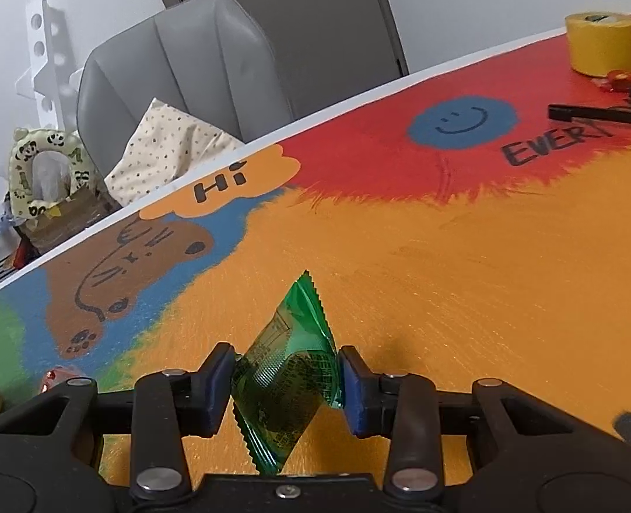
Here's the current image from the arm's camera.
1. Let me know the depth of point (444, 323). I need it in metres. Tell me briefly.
Measured from the camera, point (444, 323) is 0.202 m away.
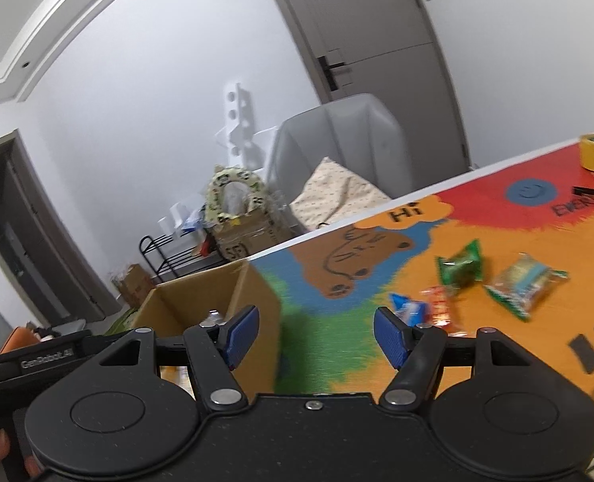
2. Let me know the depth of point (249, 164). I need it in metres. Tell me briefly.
Measured from the camera, point (249, 164) is 1.852 m away.
